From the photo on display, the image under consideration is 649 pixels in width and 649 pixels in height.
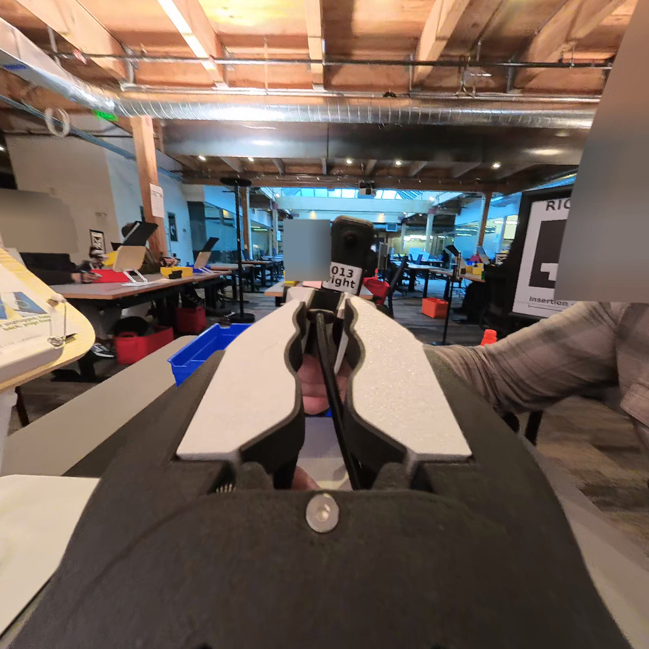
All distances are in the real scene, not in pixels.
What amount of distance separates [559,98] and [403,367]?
5.142m

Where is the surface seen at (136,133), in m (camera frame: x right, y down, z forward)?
(-2.564, -2.606, 3.712)

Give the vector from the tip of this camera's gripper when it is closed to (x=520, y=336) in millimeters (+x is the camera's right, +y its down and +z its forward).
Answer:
(296, 28, 271)

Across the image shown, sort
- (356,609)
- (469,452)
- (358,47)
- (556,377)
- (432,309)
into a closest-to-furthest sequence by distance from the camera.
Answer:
(356,609)
(469,452)
(556,377)
(358,47)
(432,309)

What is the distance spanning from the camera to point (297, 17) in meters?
2.895

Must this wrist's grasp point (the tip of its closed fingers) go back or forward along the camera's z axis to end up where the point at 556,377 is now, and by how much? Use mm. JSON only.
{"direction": "forward", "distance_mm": 231}

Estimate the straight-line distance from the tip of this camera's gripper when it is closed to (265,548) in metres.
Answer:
0.109

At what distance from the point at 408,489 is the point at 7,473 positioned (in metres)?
0.498

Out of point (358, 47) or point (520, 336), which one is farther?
point (358, 47)

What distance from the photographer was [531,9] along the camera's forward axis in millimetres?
2710

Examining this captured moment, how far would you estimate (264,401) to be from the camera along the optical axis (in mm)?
75

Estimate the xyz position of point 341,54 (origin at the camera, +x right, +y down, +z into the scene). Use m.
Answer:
(0.207, -3.278, 3.307)

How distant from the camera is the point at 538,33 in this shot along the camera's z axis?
2.949 metres

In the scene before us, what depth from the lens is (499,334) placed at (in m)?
2.576

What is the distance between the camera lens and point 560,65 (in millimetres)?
2810

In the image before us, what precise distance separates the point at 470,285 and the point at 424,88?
107.84 inches

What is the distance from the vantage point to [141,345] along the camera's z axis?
2.437m

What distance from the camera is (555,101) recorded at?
3.413 metres

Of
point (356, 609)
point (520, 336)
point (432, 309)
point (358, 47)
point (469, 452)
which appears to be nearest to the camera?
point (356, 609)

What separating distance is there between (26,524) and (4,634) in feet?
0.321

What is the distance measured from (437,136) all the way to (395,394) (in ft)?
16.214

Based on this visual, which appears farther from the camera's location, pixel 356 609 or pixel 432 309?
pixel 432 309

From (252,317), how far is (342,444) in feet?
13.347

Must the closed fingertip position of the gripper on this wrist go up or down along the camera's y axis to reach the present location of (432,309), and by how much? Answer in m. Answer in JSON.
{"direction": "up", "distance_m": 0.242}

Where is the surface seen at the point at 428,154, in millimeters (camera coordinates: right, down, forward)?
(1540, -2513, 4020)

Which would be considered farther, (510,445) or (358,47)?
(358,47)

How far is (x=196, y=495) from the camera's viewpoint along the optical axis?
5.5cm
